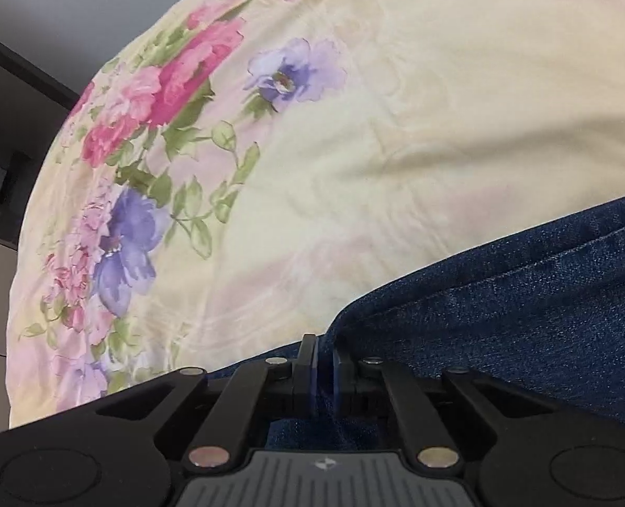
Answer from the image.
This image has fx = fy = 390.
1. How far off is point (119,338) from whoever took this picture (mm)? Roughly is fine.
~286 millimeters
2. Which of point (7,271) and point (224,219) is at the front, depth-wise?
Point (224,219)
3. If I'm looking through this camera, how far away is point (308,255) (mm)? Roughly is fine.
~221 millimeters
4. Point (109,35) and point (119,338): distance (mm)? Roughly is fine.
~1824 millimeters
5. What's the z-distance of point (578,8) from the camera (mm)? Roughly is fine.
~184 millimeters
